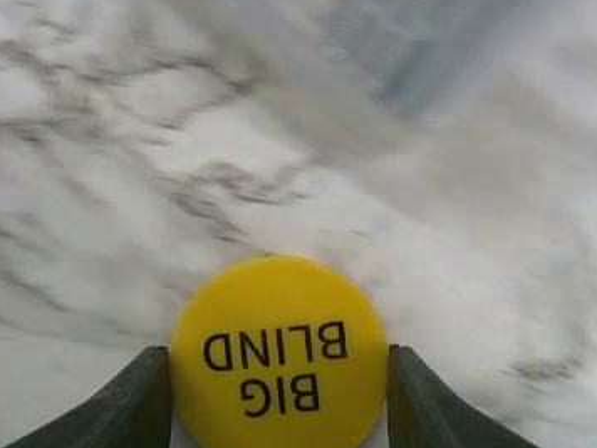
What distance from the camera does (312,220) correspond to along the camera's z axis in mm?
156

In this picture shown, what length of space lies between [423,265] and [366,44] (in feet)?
0.175

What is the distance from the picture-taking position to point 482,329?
0.156m

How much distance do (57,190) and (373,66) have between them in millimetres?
79

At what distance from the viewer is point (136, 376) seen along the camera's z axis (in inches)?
4.84

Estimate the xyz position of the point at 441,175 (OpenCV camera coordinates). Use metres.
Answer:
(0.034, -0.011, 0.158)

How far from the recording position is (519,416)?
0.154 meters

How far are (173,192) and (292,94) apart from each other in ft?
0.118

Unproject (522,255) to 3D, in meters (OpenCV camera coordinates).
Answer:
(0.054, 0.008, 0.158)

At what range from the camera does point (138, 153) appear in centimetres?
15.6

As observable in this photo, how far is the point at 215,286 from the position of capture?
0.467 ft

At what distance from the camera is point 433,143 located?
15.9 cm

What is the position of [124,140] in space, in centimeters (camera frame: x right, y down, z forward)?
(-4.0, -1.9, 15.6)

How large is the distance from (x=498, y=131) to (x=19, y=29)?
116mm

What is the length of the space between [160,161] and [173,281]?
2.8 cm

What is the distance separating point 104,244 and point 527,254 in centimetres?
10.0

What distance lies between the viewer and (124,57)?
15.8cm

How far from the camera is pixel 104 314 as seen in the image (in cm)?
15.3
